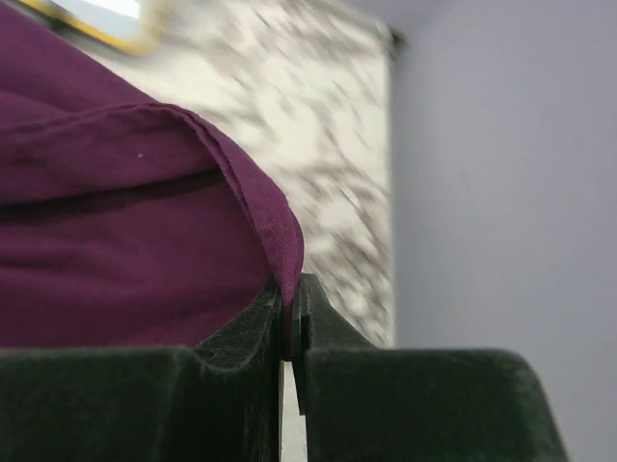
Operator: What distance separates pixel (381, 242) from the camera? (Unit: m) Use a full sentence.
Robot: In this image, the depth of pixel (381, 242) is roughly 0.440 m.
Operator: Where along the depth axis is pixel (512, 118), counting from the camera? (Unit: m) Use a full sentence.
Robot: From the viewpoint of this photo, pixel (512, 118) is 0.378 m away.
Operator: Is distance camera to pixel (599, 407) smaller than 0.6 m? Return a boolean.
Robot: true
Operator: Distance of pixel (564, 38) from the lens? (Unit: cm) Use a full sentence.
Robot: The range from the camera to pixel (564, 38) is 34.5 cm.
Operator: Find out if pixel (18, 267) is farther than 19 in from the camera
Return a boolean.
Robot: false
